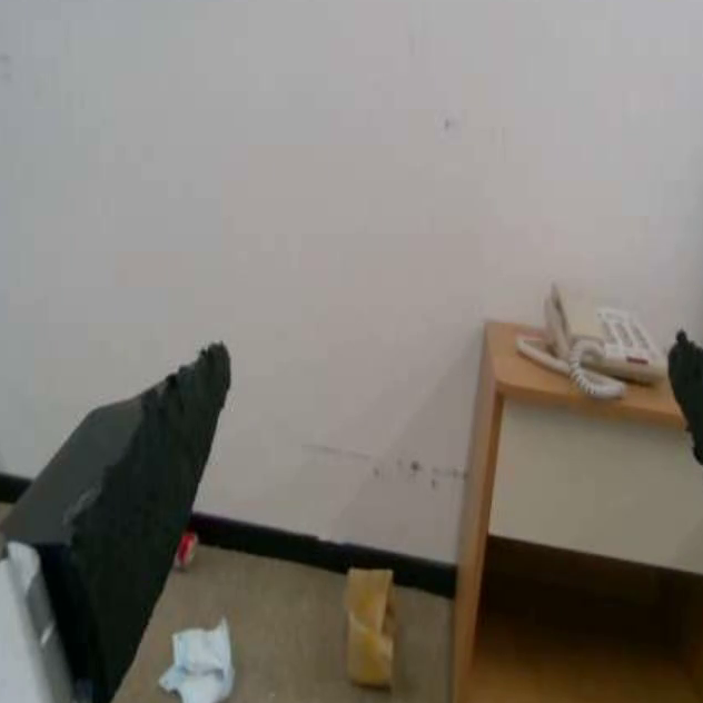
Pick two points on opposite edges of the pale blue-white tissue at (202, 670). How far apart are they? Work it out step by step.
True size ≈ 11.4 cm
Opposite edges: (160, 683), (231, 662)
Size in the image = √((231 - 160)² + (683 - 662)²) = 74 px
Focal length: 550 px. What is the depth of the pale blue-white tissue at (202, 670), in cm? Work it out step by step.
Distance from the camera = focal length × true size / size in the image = 550 × 11.4 / 74 = 84.7 cm
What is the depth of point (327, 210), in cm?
104.6
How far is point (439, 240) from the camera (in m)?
1.039
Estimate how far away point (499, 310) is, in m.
1.058
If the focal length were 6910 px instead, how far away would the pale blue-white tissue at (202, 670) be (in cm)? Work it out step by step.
Distance from the camera = focal length × true size / size in the image = 6910 × 11.4 / 74 = 1064.5 cm
